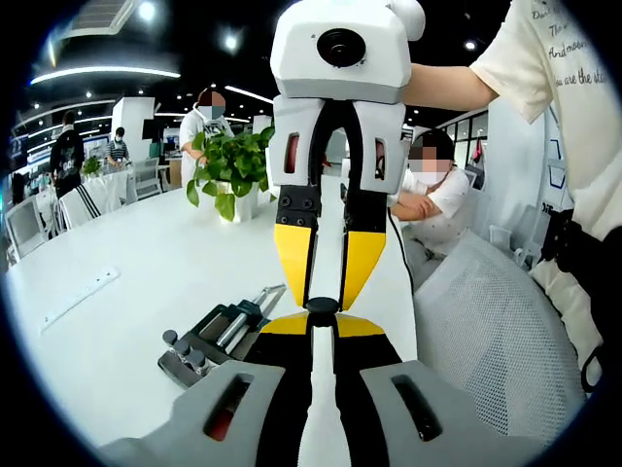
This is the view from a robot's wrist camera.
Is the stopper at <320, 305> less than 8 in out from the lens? Yes.
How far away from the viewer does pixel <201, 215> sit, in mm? In camera coordinates, pixel <201, 215> has a depth of 668 mm.
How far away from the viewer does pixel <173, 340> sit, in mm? Relative to the camera, pixel <173, 340> sits at a depth of 156 mm.
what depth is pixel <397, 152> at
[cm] Seen from the camera, pixel <397, 152> lies at a depth of 10.8 cm.
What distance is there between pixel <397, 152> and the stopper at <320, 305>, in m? The stopper at <320, 305> lies at a distance from pixel <397, 152> of about 0.101 m.
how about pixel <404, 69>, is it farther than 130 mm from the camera No.
